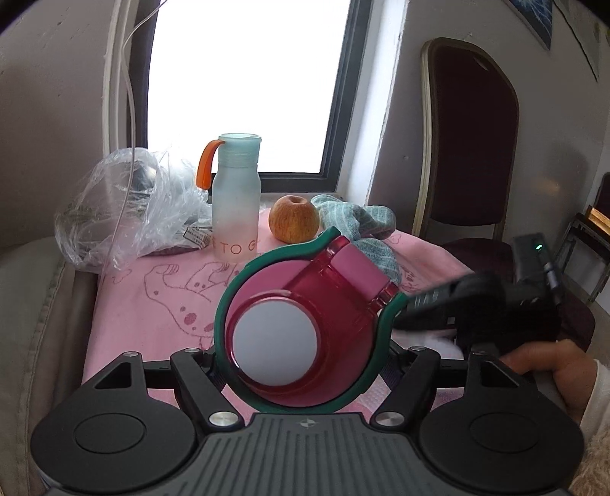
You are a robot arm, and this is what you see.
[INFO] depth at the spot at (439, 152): 47.6 cm
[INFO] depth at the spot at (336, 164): 63.1 cm
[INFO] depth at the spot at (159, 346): 24.1 cm
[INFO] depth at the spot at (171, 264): 34.5 cm
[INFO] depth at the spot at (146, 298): 29.0 cm
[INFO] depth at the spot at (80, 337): 29.1 cm
